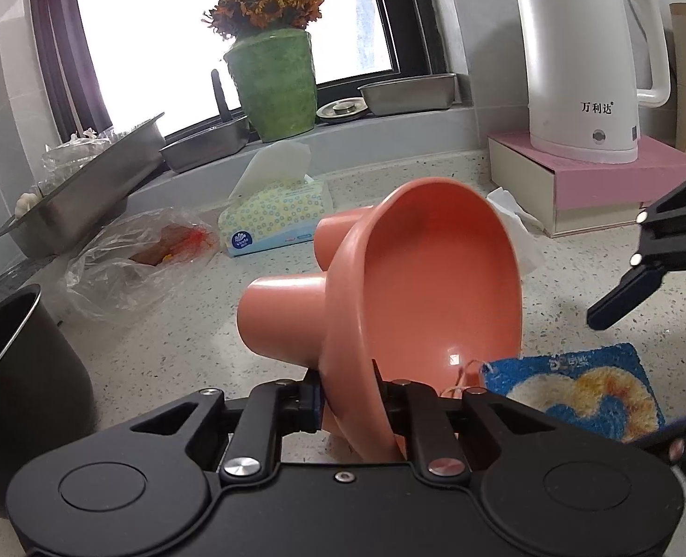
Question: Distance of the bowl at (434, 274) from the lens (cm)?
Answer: 18.2

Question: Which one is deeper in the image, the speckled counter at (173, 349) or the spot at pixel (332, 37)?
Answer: spot at pixel (332, 37)

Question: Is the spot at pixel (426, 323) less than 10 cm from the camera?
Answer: No

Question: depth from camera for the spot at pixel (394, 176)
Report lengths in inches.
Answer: 18.1

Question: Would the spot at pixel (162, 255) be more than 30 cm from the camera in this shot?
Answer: Yes

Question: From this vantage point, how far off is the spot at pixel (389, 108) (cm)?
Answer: 43.7

